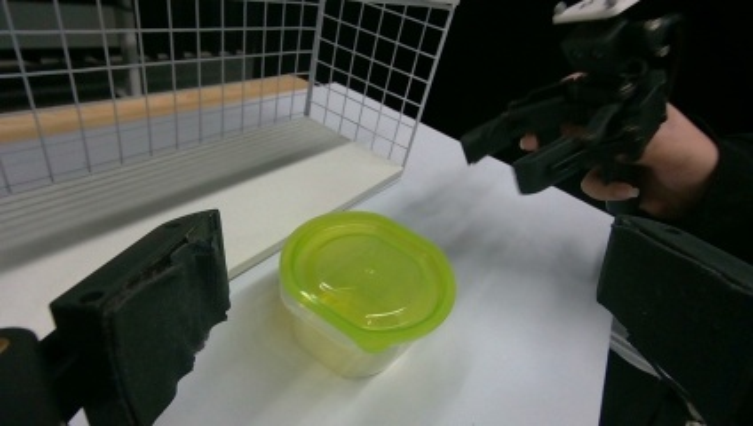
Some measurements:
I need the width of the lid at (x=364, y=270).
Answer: 10.0cm wide.
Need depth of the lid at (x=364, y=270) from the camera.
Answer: The depth is 23.2cm.
